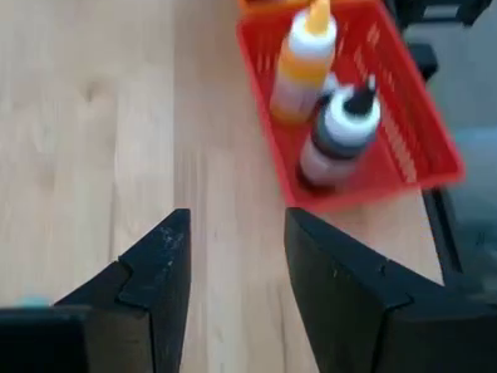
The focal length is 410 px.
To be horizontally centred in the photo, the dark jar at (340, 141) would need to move left.
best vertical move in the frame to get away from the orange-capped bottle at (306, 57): down
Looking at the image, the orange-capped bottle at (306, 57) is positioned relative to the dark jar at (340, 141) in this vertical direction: up.
